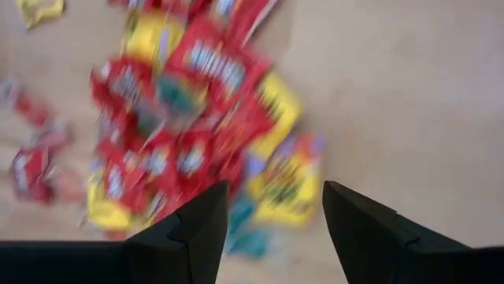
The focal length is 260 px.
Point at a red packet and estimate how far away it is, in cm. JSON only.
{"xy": [223, 63], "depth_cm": 22.9}
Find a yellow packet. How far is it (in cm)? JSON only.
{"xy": [154, 31], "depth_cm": 25.6}
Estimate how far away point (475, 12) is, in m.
0.19
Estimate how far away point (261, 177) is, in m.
0.24
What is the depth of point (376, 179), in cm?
22.1
